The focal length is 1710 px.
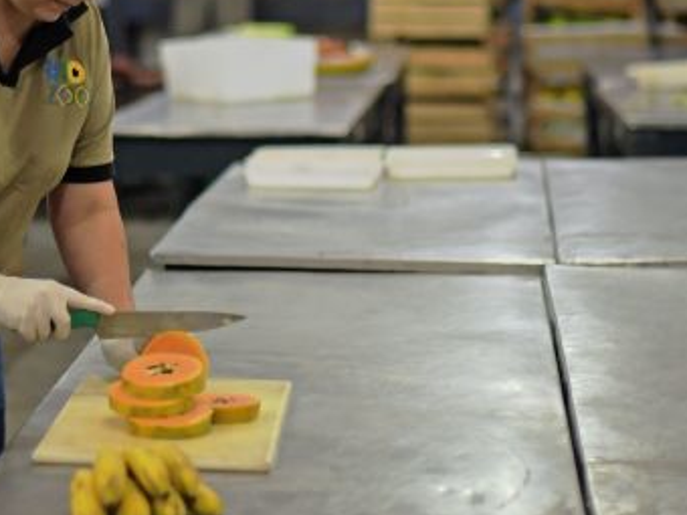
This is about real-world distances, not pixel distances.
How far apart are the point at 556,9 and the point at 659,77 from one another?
3.71m

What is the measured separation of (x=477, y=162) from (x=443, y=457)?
199 centimetres

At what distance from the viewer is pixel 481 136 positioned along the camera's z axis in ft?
29.9

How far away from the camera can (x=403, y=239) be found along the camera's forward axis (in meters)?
3.14

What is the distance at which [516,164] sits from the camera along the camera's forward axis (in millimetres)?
4023

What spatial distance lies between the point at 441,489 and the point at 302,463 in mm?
172

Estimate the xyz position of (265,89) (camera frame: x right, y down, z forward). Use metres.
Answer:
(-0.24, -0.52, 5.29)

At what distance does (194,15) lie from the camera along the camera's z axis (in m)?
9.26

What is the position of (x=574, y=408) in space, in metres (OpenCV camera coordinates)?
(0.29, 0.19, 2.12)

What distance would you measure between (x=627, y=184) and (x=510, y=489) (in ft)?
6.70

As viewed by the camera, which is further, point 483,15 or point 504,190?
point 483,15

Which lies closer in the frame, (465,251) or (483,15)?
(465,251)

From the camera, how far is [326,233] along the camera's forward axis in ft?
10.5

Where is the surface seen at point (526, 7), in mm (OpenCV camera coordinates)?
(1006, -1378, 9361)

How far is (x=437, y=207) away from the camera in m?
3.50

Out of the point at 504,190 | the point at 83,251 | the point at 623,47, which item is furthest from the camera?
the point at 623,47

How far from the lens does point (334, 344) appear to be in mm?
2455

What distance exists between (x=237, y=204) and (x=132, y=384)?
4.94 feet

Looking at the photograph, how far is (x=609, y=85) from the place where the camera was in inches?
236

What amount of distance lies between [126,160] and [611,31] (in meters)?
4.87

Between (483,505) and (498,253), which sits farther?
(498,253)

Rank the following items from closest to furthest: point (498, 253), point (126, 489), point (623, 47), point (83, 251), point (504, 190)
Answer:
point (126, 489)
point (83, 251)
point (498, 253)
point (504, 190)
point (623, 47)

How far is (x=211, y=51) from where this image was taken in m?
5.18
